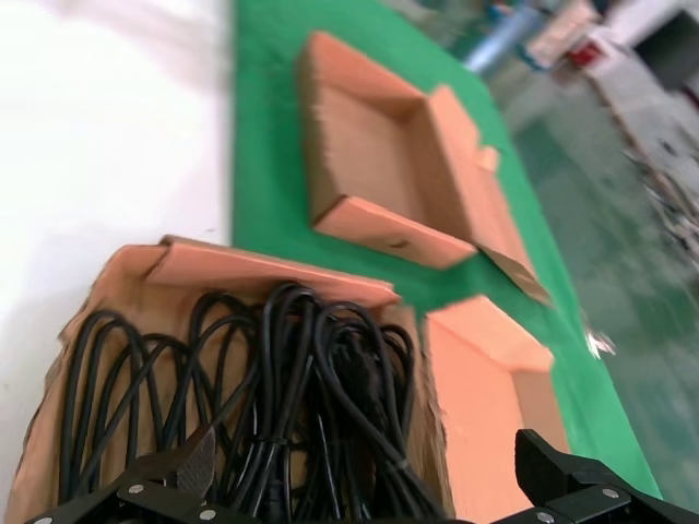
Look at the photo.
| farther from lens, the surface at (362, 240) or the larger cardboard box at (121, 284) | The surface at (362, 240) |
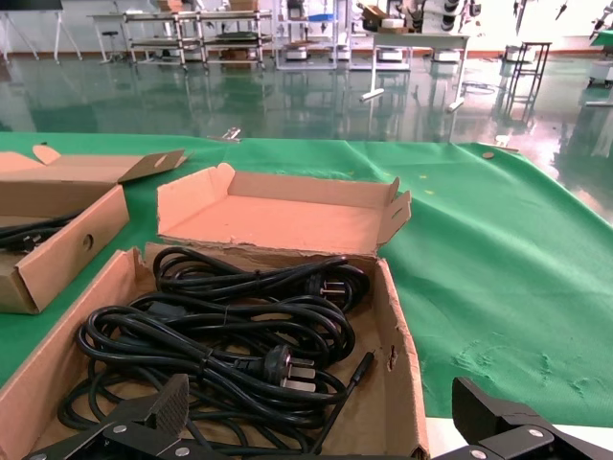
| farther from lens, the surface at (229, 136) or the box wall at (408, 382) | The surface at (229, 136) |
